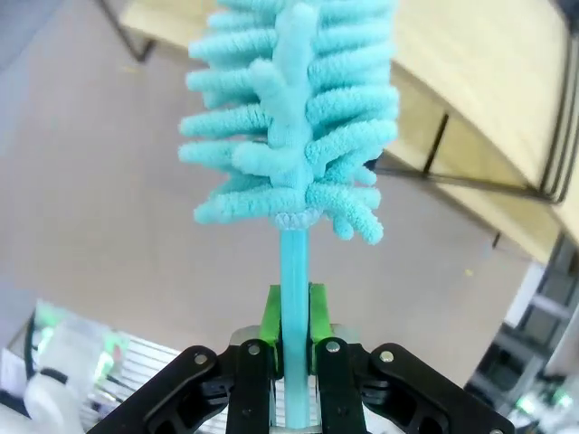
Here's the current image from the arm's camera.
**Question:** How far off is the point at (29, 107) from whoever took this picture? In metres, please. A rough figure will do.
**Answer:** 0.38

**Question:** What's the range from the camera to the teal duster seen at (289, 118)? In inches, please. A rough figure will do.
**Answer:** 4

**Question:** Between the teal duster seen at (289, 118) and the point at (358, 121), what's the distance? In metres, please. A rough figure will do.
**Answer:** 0.02

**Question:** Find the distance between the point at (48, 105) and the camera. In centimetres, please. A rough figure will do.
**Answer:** 39

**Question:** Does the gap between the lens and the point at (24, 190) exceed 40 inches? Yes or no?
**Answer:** no

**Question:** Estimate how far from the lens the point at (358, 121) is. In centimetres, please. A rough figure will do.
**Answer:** 10

